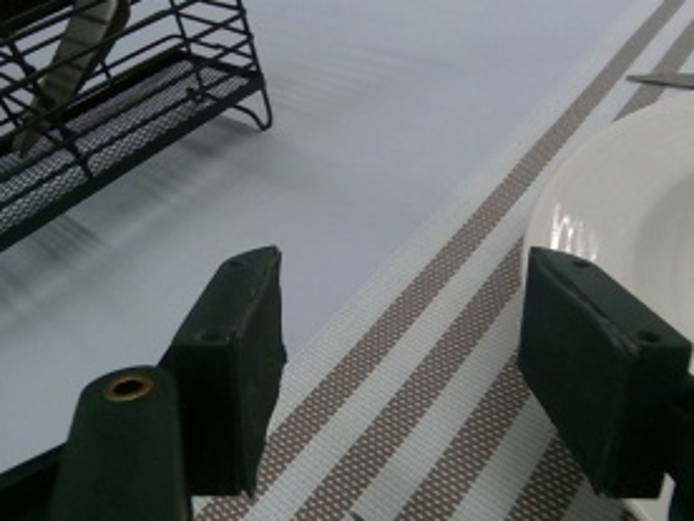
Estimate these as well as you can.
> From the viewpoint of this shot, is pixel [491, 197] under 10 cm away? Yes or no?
no
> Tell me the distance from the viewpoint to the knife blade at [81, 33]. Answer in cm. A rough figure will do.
Depth: 26 cm.
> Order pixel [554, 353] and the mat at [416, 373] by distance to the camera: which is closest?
Pixel [554, 353], it seems.
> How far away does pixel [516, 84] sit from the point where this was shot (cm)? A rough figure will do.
Pixel [516, 84] sits about 29 cm away.
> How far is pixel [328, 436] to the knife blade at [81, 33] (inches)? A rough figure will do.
Somewhere around 9 in.
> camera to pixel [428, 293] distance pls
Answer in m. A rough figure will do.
That's 0.20 m.
